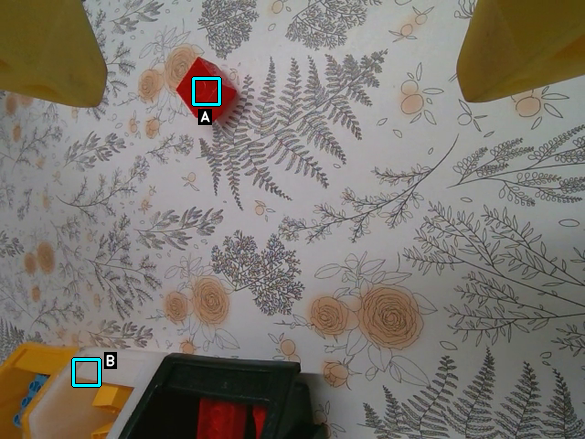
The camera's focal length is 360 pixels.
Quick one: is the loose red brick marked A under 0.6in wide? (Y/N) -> N.
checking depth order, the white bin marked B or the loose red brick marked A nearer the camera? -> That's the loose red brick.
